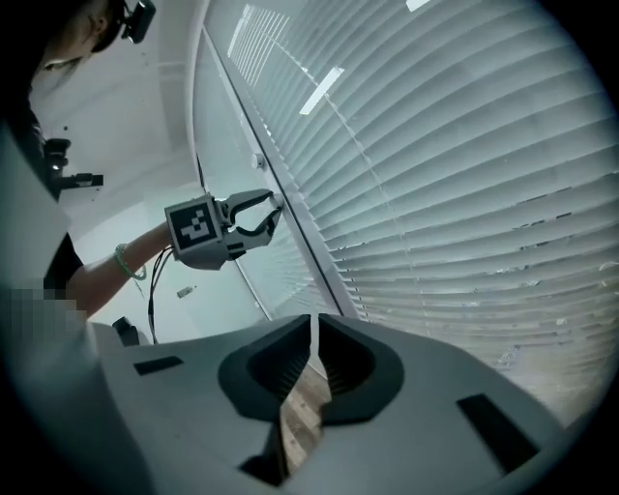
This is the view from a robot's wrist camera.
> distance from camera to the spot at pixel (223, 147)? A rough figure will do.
519 millimeters
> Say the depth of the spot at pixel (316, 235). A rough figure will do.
290 millimeters
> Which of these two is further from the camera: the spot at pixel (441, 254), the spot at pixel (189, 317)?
the spot at pixel (189, 317)
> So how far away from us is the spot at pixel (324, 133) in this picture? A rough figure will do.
186 millimeters
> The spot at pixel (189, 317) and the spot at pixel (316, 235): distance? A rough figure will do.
2169 millimeters
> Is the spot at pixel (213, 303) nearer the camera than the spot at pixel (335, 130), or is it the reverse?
the spot at pixel (335, 130)
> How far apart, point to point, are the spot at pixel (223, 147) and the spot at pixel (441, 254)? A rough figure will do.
795 millimeters
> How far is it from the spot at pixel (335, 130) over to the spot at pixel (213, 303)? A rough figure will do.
2223 millimeters
